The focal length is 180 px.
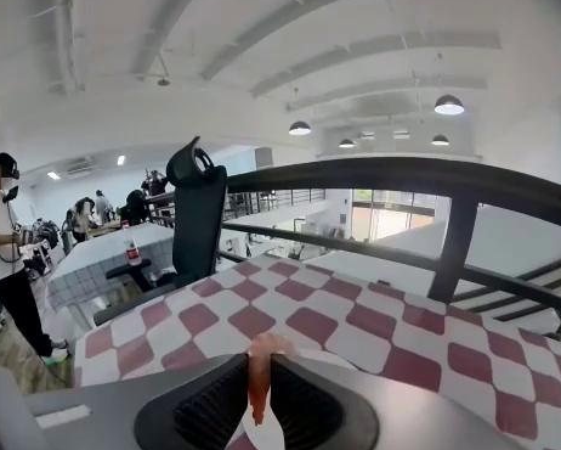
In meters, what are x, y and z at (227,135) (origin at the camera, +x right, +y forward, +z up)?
(-1.274, 4.454, 2.294)

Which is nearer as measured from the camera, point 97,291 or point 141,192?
point 97,291

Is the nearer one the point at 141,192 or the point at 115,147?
the point at 141,192

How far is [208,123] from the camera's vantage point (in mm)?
4063

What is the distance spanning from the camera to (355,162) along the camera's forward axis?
453 mm

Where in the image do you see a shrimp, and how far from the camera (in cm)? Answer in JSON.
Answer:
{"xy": [258, 388], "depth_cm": 8.0}

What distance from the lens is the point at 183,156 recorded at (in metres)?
0.658

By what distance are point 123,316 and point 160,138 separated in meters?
4.352

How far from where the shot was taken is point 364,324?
0.277m

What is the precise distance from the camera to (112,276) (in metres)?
0.658

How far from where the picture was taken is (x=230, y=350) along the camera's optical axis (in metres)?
0.233

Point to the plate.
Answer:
(327, 358)

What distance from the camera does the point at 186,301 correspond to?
36.2 centimetres

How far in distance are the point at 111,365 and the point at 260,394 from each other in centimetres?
30.7

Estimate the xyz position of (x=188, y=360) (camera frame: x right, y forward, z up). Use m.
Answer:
(-0.137, 0.208, -0.201)

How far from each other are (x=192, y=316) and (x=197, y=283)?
0.459 ft

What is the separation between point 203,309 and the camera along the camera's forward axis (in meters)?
0.334

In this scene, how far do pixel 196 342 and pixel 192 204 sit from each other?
59.3cm

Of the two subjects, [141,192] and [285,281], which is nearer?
[285,281]
